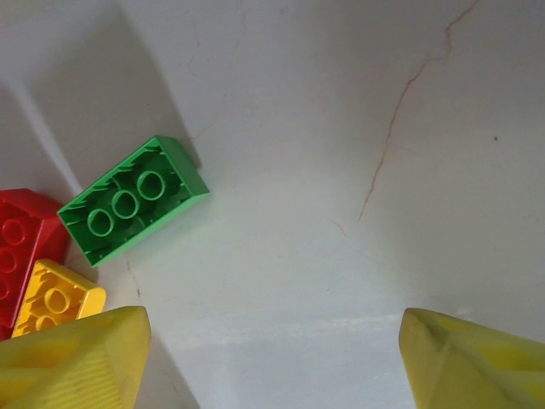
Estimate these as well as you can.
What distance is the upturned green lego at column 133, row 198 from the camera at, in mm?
154 mm.
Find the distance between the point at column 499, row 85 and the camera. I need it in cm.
13.6 cm.
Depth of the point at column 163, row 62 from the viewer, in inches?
6.3 in.
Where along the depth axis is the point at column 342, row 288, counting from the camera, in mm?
158 mm.
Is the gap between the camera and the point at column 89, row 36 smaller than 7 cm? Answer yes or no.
No.
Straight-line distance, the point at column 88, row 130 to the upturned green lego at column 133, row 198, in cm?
5.2 cm.
